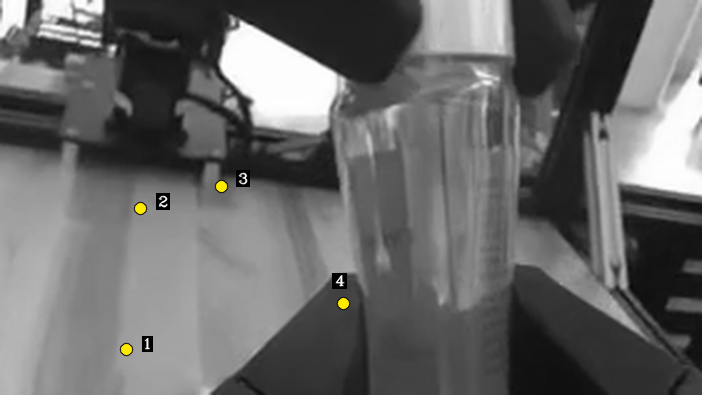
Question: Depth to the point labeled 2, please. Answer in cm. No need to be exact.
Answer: Approximately 57 centimetres

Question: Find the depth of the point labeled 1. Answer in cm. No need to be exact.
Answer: Approximately 43 centimetres

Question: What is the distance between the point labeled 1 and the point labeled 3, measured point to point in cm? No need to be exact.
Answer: Approximately 22 centimetres

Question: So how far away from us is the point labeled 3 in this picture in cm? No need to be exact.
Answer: Approximately 63 centimetres

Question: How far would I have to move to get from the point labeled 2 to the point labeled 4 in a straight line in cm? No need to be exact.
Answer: Approximately 49 centimetres

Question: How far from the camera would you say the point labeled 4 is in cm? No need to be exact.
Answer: Approximately 9 centimetres

